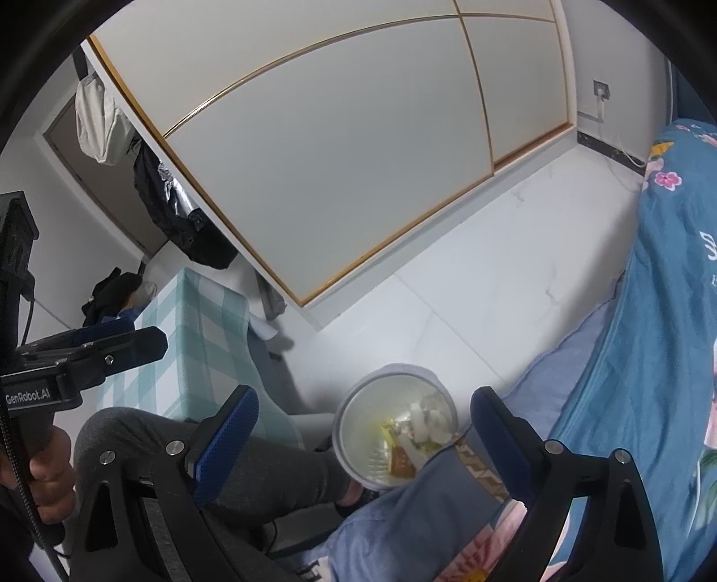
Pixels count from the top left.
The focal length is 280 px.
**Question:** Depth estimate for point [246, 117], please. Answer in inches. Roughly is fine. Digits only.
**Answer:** 15

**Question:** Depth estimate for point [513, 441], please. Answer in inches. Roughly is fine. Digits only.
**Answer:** 3

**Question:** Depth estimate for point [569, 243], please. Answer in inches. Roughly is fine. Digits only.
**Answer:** 29

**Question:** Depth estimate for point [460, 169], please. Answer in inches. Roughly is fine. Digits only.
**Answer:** 29

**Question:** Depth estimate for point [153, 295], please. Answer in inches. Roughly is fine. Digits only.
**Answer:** 62

